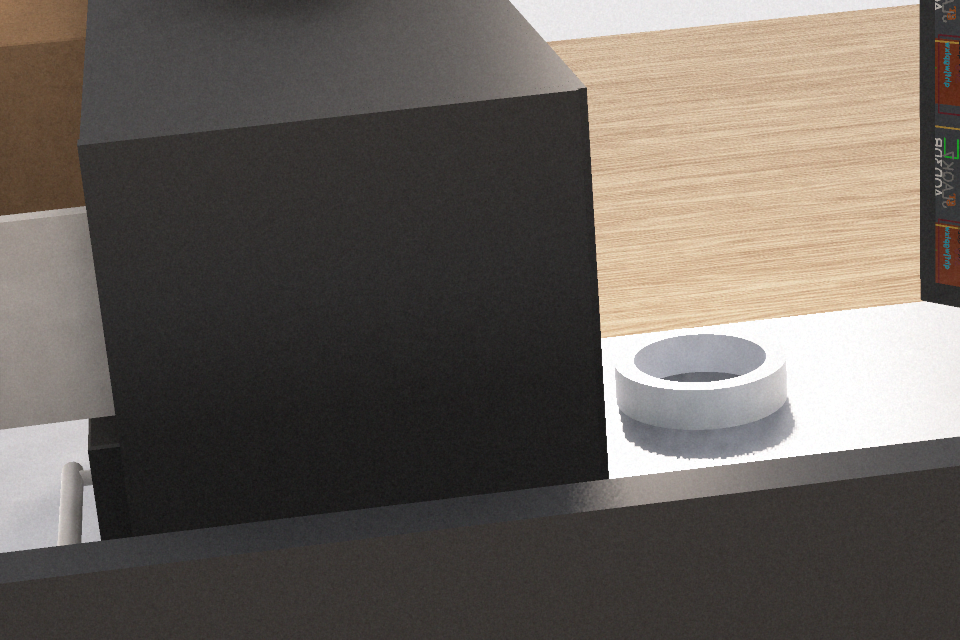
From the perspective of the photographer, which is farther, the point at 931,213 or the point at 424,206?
the point at 931,213

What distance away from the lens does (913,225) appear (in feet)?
13.35

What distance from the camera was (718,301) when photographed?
147.88 inches

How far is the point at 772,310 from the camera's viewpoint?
369.5 centimetres

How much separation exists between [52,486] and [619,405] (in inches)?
12.69

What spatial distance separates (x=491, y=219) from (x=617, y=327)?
2.96 m

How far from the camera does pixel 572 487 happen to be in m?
0.63

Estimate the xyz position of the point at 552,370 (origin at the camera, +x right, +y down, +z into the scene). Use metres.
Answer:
(0.025, 0.017, 0.741)

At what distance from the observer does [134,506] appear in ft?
2.40

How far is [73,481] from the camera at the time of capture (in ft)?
3.45

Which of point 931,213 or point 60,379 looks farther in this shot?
point 931,213

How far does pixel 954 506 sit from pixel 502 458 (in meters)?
0.18

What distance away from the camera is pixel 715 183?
441.7cm

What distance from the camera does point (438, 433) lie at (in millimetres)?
742

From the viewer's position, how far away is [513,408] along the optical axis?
2.439 feet

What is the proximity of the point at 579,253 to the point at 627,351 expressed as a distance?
53.3 centimetres

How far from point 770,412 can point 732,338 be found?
0.07 metres

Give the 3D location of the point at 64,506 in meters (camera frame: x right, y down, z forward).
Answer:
(-0.197, 0.089, 1.026)

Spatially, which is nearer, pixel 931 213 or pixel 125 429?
pixel 125 429

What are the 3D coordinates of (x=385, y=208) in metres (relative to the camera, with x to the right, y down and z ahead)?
(-0.031, -0.037, 0.712)

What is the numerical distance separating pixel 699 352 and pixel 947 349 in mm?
149
